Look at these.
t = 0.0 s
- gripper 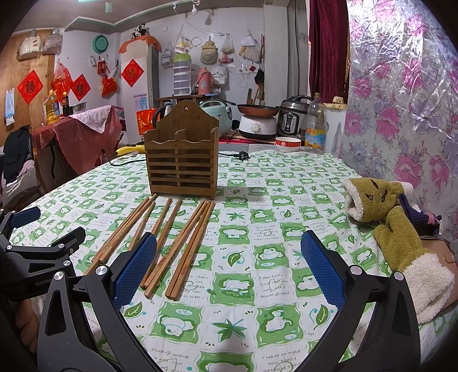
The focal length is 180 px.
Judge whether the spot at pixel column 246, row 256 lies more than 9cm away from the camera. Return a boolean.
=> True
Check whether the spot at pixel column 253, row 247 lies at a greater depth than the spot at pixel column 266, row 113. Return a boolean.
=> False
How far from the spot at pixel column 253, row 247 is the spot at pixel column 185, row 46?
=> ~282.7cm.
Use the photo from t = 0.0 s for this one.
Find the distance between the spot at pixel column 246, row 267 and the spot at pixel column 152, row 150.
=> ~27.5cm.
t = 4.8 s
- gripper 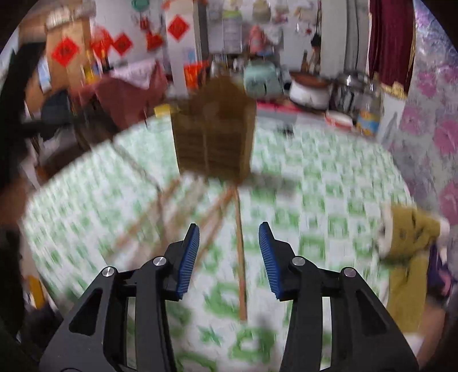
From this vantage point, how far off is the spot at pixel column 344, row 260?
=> ~19.3cm.
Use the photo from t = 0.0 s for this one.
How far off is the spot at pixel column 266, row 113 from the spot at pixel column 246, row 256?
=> ~84.9cm.
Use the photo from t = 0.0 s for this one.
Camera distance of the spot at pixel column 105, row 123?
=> ~150.7cm.
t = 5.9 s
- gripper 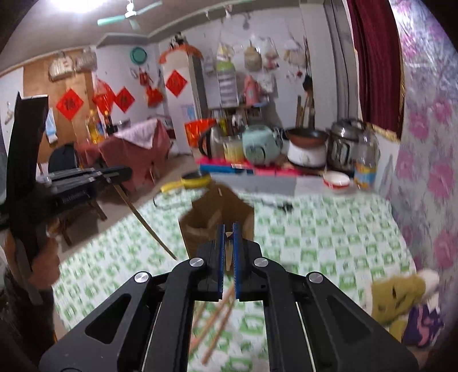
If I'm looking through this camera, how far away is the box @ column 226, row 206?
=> ~36.0cm.
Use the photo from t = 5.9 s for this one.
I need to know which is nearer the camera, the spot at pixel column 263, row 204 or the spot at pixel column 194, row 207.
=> The spot at pixel column 194, row 207.
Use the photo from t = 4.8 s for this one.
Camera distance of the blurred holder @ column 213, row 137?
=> ~29.2cm.
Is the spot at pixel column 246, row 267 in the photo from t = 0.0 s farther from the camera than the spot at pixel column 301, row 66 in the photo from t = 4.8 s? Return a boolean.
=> False
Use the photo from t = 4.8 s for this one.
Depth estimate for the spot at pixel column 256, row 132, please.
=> ~53.4cm.
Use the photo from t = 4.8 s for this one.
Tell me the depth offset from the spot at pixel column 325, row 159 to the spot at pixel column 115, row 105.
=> ~86.7cm.
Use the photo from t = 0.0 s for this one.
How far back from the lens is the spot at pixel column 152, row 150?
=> ~32.6cm.
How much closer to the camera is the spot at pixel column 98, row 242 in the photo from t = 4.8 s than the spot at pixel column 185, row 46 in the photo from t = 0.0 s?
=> 175.6cm.
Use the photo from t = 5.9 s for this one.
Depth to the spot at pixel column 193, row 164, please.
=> ~245.3cm.
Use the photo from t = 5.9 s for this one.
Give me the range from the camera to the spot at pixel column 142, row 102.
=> ~253.4cm.
